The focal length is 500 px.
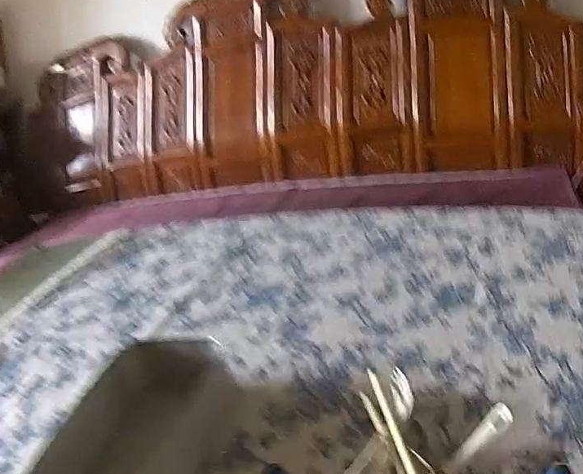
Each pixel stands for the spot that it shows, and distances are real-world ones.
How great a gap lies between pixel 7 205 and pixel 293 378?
1791 mm

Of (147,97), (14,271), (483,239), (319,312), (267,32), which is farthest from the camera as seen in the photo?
(147,97)

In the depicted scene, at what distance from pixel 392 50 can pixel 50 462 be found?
1339mm

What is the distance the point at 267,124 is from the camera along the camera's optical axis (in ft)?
5.120

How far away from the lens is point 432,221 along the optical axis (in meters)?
0.745

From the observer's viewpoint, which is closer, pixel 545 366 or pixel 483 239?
pixel 545 366

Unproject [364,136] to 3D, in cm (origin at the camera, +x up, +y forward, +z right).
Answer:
(29.6, 144.7, 20.2)

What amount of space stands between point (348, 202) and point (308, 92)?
44.2 centimetres

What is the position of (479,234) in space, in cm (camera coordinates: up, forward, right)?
(0.9, 67.6, 26.3)

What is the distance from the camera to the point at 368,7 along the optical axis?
4.548ft

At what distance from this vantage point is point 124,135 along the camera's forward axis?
179.1cm

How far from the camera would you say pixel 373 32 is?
54.88 inches

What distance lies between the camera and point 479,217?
73.2cm

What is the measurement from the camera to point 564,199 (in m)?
1.043

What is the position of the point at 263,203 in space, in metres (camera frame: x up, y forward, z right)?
(0.091, 1.360, -0.076)

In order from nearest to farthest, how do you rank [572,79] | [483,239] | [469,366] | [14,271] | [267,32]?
[469,366] < [483,239] < [14,271] < [572,79] < [267,32]

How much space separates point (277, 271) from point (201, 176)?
3.534 feet

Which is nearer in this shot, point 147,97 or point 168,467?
point 168,467

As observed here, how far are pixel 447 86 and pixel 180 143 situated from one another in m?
0.882

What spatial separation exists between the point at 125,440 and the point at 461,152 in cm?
119.5

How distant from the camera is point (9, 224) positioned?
5.906 feet

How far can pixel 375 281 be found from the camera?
1.945ft

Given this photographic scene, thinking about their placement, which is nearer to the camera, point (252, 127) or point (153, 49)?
point (252, 127)
